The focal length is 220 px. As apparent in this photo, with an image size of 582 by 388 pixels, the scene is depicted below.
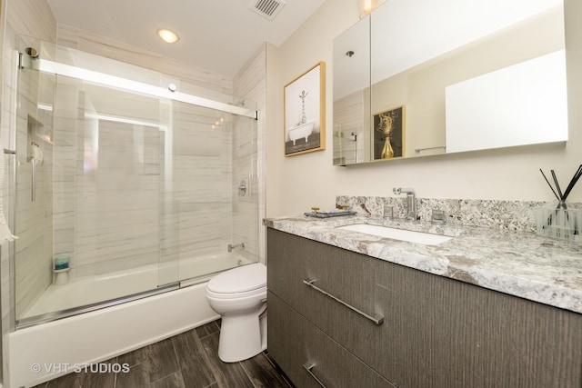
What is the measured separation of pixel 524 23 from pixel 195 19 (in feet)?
6.56

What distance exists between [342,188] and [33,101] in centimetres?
211

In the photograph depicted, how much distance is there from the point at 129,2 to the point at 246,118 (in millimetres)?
1142

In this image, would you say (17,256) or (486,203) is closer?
(486,203)

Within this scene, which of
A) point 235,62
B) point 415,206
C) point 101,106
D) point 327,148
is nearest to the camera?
point 415,206

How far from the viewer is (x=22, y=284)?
49.8 inches

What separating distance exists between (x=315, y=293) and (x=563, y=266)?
682mm

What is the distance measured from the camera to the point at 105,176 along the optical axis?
1969mm

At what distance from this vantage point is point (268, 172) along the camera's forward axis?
80.4 inches

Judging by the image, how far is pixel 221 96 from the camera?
2.15 metres

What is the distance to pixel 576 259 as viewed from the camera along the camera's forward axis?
479mm

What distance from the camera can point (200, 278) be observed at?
5.90 feet

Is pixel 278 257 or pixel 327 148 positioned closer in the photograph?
pixel 278 257

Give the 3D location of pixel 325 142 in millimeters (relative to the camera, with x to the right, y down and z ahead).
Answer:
(248, -376, 1583)

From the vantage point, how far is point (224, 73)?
2570 mm

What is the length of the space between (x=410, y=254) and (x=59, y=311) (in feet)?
6.34

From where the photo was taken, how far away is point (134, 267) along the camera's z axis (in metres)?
1.98

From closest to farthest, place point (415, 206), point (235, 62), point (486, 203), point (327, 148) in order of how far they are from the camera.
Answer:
point (486, 203), point (415, 206), point (327, 148), point (235, 62)

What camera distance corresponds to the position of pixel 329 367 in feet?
2.68

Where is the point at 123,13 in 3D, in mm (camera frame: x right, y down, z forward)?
(-1291, -1392, 1678)

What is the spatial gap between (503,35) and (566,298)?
38.6 inches

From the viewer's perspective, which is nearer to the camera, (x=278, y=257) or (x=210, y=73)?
(x=278, y=257)

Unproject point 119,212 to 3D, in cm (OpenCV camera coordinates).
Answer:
(-160, 17, 203)
